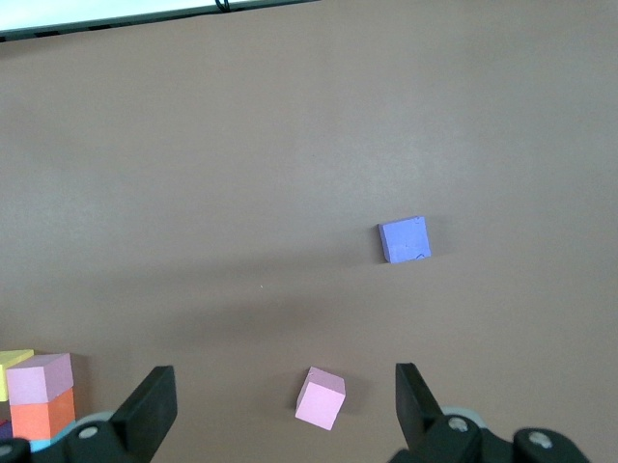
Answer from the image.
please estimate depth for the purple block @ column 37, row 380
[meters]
0.587 meters.
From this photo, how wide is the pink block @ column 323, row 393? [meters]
0.062 meters.
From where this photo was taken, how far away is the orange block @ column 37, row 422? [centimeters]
59.2 centimeters.
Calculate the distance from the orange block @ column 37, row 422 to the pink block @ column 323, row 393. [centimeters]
46.0 centimeters.
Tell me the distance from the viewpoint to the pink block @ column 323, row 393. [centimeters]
56.3 centimeters.
